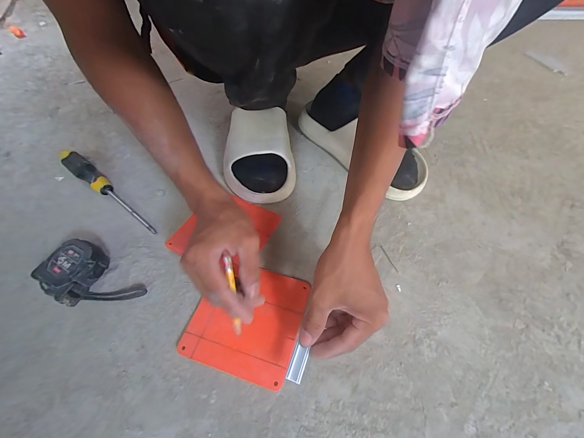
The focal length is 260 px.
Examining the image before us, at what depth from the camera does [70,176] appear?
1.478 feet

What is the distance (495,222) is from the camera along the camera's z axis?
40.7 centimetres

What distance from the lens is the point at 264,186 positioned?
403 mm

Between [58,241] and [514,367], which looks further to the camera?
[58,241]

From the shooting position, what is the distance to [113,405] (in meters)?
0.269

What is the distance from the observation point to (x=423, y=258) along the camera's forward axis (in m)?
0.372

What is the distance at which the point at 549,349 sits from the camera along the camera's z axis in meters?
0.308

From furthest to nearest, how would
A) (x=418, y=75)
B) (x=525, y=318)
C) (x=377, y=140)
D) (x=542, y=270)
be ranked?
(x=542, y=270) > (x=525, y=318) > (x=377, y=140) > (x=418, y=75)

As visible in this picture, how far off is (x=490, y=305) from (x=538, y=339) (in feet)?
0.188

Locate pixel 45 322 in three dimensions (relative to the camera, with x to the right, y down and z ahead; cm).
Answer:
(-30.3, 12.7, 31.9)

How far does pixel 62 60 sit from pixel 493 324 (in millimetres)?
1065

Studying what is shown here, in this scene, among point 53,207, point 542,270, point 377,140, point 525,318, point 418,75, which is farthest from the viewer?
point 53,207

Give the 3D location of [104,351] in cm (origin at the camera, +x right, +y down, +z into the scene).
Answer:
(-21.4, 15.1, 29.7)

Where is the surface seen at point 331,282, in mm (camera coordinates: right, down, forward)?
(37, 60, 246)

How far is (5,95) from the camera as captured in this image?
0.583 meters

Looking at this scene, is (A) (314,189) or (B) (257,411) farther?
(A) (314,189)

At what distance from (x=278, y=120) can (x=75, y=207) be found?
0.354m

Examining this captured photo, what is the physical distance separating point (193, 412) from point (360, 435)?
0.558 feet

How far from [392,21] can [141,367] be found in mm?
398

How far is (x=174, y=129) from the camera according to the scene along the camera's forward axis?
30.0 cm

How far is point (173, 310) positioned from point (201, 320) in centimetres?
4.1

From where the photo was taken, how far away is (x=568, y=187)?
0.466 meters

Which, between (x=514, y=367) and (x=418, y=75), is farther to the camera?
(x=514, y=367)
